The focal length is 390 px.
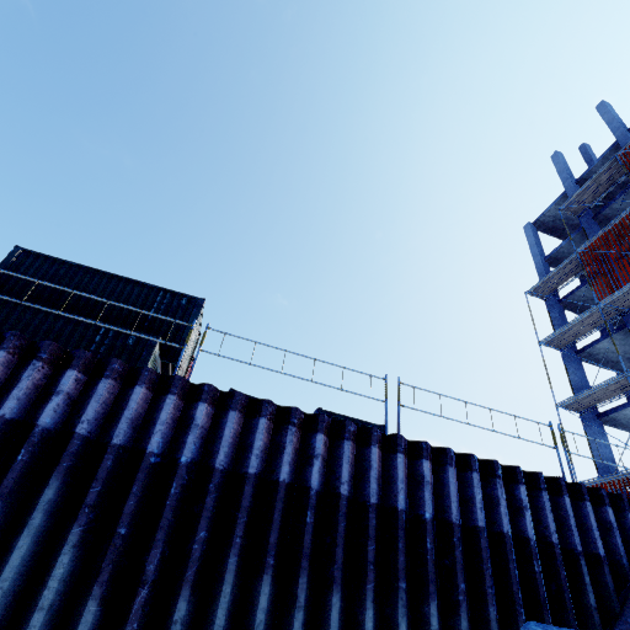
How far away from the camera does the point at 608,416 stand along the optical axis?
20.8 m

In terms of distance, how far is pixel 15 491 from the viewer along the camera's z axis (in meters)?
4.93

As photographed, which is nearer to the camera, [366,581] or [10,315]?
[366,581]

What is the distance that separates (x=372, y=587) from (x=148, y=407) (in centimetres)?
420

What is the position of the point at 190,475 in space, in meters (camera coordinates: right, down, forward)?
(-1.83, 2.34, 5.72)

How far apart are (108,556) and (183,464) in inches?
52.9

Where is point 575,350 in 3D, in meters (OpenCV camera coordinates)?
(15.57, 2.11, 23.94)

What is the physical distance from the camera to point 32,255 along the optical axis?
12.3 m

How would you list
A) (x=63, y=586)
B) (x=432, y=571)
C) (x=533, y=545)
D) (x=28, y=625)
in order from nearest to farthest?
(x=28, y=625), (x=63, y=586), (x=432, y=571), (x=533, y=545)

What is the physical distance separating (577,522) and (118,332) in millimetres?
11066

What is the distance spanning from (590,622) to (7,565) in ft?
27.7

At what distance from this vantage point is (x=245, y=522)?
556 centimetres

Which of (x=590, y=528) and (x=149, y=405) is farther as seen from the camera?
(x=590, y=528)

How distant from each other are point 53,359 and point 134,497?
2.48 metres

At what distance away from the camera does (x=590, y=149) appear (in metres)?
33.1

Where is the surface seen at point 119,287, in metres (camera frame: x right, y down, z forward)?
(-6.32, -0.89, 12.60)

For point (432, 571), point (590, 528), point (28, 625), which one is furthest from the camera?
point (590, 528)

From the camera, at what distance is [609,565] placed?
726cm

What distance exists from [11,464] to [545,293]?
93.1 ft

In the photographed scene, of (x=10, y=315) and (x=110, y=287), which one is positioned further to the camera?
(x=110, y=287)

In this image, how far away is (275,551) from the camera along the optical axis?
5.47 m

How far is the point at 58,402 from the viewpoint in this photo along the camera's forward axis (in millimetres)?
5596

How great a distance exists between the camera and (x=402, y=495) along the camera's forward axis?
6538mm
